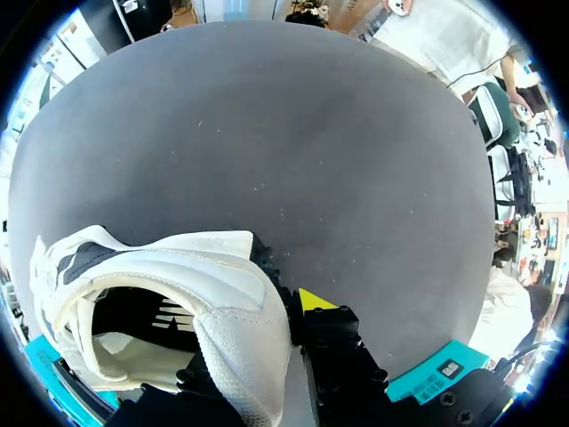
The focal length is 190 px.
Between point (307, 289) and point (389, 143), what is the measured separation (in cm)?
20.6

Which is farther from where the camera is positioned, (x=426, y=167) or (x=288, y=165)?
(x=426, y=167)

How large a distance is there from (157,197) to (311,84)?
0.715 ft

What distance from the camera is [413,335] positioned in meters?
0.210

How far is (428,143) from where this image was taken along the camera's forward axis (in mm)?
219

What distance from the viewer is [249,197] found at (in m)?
0.173

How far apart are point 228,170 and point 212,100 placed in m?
0.089

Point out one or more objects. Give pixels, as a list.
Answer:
- heel collar (239, 311)

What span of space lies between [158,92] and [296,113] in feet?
0.580

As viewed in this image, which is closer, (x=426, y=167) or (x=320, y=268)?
(x=320, y=268)

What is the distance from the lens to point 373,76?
0.677 ft

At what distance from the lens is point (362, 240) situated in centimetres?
19.2

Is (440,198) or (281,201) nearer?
(281,201)

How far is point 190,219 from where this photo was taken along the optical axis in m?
0.163

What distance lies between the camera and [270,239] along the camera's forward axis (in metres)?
0.175

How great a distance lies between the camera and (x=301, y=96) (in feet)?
0.606

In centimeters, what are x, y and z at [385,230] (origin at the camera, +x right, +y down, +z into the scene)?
(12.0, 1.5, 19.8)

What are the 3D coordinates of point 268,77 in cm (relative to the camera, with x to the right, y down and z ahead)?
(-1.7, -16.8, 17.9)
